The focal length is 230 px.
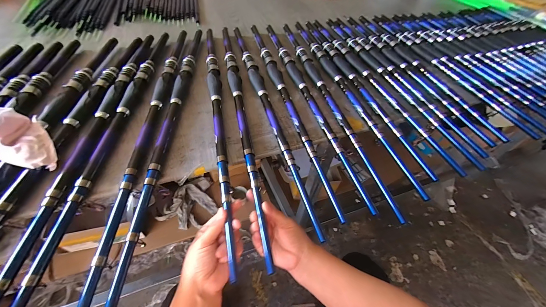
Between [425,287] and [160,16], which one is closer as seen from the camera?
[160,16]

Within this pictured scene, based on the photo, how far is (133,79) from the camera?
515 mm

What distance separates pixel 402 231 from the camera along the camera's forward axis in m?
1.20

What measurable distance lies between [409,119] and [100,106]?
2.098 feet

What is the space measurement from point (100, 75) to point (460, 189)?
1824mm

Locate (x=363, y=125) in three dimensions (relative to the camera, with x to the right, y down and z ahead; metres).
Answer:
(0.192, -0.059, 0.496)

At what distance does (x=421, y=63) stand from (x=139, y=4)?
93.3 centimetres

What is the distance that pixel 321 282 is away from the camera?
0.34 metres

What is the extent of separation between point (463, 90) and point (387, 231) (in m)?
0.80

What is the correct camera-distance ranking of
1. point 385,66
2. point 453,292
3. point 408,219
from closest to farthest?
point 385,66
point 453,292
point 408,219

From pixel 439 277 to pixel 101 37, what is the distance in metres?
1.61

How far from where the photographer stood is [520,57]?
31.43 inches

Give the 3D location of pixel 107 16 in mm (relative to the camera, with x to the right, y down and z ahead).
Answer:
(-523, -435, 737)

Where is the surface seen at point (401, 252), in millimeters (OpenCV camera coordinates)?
(634, 485, 1142)

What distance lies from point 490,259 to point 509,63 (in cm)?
97.6

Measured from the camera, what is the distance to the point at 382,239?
1.17 meters

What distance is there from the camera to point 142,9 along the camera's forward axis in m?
0.77

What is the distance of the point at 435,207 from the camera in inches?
51.36

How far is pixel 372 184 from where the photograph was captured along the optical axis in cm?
124.3

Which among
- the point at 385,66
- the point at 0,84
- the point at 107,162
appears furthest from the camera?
the point at 385,66

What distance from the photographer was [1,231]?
1.047ft

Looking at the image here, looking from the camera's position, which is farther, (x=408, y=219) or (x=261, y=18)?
(x=408, y=219)

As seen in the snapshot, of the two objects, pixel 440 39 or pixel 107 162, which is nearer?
pixel 107 162
